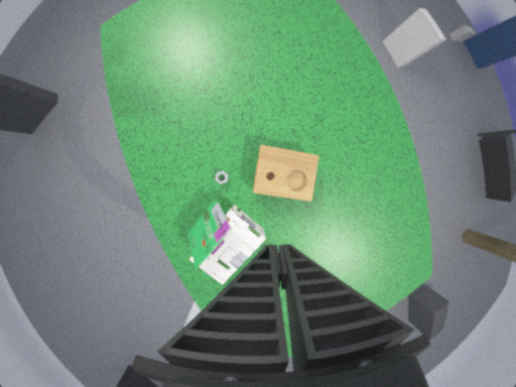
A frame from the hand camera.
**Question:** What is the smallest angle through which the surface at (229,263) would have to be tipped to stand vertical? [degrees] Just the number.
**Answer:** 90

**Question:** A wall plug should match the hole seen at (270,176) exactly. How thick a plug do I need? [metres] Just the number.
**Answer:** 0.014

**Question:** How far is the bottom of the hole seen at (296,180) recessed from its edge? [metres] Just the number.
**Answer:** 0.007

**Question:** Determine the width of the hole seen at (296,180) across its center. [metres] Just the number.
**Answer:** 0.033

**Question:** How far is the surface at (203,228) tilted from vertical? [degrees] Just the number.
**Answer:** 26

